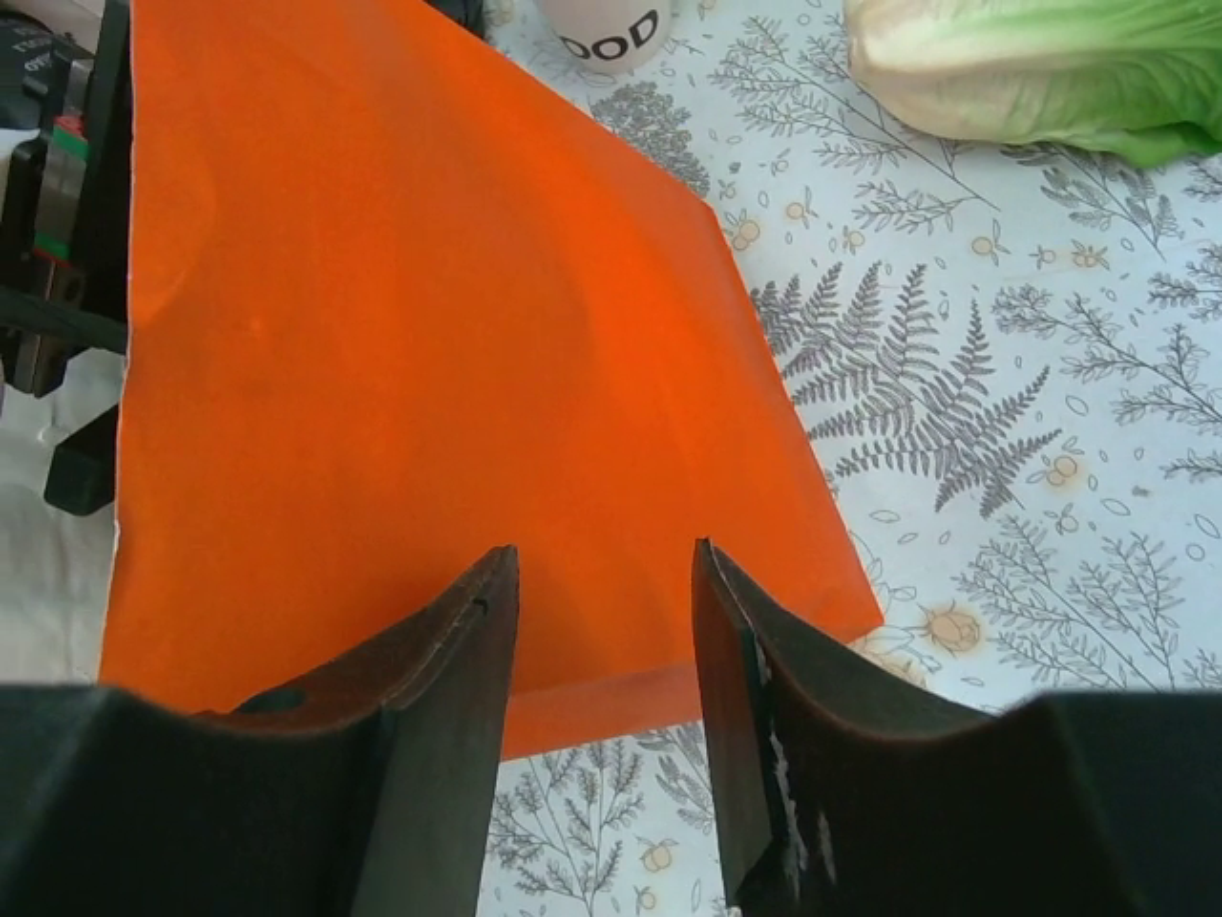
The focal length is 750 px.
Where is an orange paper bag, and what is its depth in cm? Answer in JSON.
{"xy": [461, 277], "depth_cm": 18.1}
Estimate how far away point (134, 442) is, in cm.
11.2
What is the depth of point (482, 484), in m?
0.165
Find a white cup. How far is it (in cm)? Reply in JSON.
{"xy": [613, 37], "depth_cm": 38.7}
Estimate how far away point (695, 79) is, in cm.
40.2
